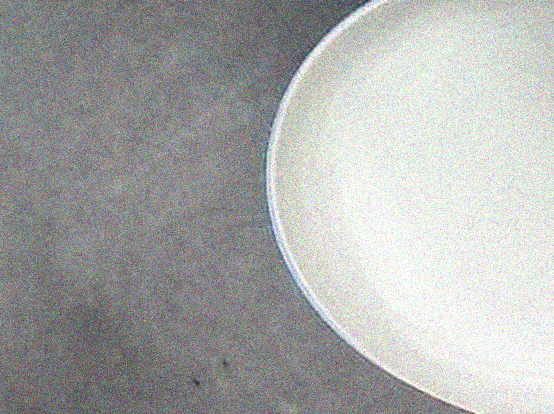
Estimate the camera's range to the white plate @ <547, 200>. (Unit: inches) 14.2
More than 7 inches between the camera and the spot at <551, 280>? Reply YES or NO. YES
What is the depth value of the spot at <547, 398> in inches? 15.2
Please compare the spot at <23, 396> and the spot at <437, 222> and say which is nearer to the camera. spot at <437, 222>
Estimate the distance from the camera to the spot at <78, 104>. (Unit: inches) 16.6
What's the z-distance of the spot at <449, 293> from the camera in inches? 15.5
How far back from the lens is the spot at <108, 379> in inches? 19.7
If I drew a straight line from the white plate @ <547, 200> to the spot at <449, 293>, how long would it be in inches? 2.5
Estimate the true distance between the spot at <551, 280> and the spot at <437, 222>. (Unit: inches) 2.0
